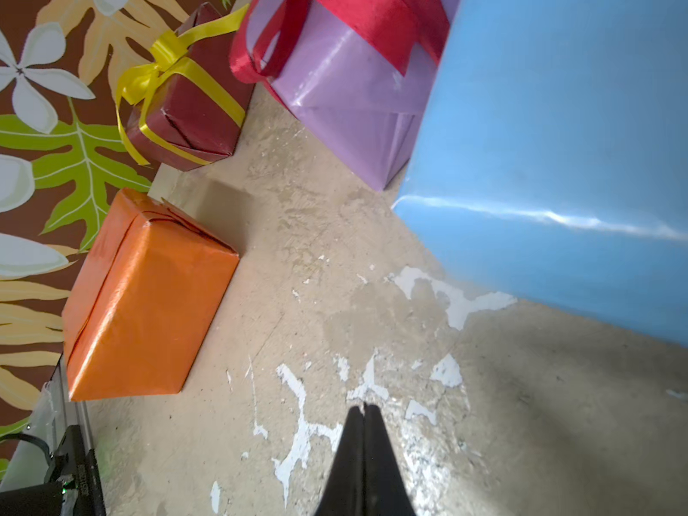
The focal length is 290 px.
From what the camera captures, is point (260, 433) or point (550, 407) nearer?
point (550, 407)

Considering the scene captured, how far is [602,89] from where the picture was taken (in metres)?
0.059

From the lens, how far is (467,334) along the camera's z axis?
0.446ft

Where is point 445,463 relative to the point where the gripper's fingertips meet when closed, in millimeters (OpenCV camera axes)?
(39, 35, 32)

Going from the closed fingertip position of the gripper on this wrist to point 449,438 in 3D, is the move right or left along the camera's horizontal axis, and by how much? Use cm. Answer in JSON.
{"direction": "right", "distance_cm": 4.1}

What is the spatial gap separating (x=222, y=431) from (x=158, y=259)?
132mm

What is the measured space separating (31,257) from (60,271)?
40 mm

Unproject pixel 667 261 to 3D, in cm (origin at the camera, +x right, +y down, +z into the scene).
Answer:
(7.0, 0.1, 5.8)

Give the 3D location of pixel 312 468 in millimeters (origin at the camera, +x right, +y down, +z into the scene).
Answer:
(-17, 113, 169)

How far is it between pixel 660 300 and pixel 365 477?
0.088m

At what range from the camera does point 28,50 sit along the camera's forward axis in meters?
0.433

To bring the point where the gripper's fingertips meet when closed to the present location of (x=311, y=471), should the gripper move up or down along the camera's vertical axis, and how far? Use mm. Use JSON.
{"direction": "down", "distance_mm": 65}

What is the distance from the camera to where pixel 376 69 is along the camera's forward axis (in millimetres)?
134

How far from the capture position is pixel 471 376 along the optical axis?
13.0 centimetres

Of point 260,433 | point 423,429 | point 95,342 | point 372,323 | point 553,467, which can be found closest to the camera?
point 553,467

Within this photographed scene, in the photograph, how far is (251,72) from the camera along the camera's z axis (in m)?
0.146

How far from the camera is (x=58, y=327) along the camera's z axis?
0.538 m

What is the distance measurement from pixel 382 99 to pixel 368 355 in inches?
5.07

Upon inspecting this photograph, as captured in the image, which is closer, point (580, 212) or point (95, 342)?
point (580, 212)

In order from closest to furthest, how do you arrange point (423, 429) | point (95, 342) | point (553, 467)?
point (553, 467), point (423, 429), point (95, 342)

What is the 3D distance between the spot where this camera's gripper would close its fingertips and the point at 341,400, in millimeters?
79

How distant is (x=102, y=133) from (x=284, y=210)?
46.1 centimetres

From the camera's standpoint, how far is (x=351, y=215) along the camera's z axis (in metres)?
0.205

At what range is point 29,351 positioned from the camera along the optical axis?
1.706 feet

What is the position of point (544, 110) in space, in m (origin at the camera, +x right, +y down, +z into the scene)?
(0.048, -0.032, 0.065)

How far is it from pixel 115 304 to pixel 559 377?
279mm
